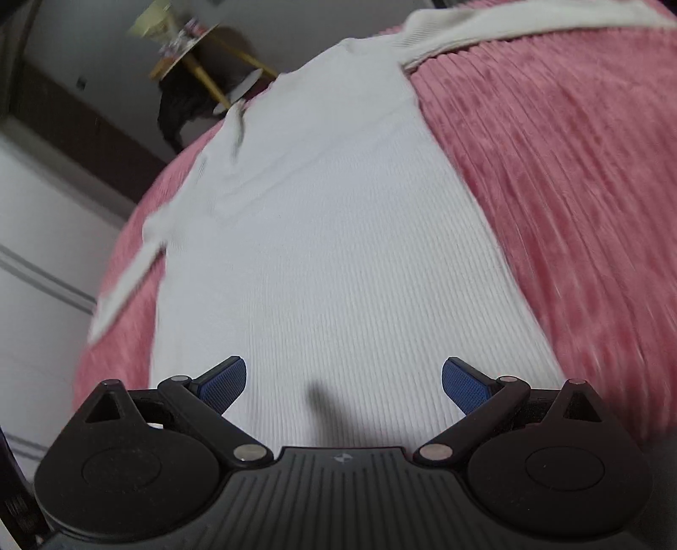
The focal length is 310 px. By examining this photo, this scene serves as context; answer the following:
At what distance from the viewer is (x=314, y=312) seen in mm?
244

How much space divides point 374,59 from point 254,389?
418 mm

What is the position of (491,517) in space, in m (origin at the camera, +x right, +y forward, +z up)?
(0.024, 0.037, -0.038)

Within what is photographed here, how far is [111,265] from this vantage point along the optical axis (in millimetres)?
698

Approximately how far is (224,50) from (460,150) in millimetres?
1926

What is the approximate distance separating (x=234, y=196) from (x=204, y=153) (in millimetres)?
238

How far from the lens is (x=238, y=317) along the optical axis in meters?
0.29

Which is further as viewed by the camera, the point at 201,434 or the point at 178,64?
the point at 178,64

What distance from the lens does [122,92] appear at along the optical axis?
1.57 meters

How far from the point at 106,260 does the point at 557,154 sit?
1762 mm

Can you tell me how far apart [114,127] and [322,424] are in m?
2.90

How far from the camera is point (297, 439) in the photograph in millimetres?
210

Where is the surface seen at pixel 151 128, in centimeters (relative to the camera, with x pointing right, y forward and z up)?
(-154.0, 194.2, 125.1)

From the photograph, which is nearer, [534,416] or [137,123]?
[534,416]

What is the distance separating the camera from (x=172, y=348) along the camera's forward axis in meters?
0.35

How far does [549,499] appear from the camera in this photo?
0.04 metres

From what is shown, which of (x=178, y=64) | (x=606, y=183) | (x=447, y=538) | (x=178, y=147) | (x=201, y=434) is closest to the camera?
(x=447, y=538)

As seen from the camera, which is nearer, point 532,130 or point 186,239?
point 532,130

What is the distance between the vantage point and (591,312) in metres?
0.13

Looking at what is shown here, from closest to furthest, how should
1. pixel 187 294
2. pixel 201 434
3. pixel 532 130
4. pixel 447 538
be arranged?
1. pixel 447 538
2. pixel 201 434
3. pixel 532 130
4. pixel 187 294

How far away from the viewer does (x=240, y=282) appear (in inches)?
12.30

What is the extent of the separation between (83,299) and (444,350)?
163.6 centimetres

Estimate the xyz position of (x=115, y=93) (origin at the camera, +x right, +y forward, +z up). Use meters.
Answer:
(-1.729, 1.566, 1.445)
